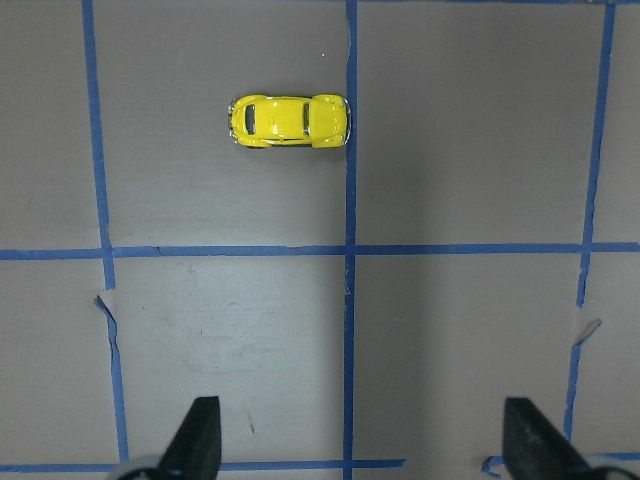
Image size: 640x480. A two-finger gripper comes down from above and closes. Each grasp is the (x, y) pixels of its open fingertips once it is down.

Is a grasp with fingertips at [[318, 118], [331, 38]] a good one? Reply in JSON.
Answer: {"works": false, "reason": "finger_hits_object"}

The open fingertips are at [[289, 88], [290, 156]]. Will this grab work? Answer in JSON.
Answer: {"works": true}

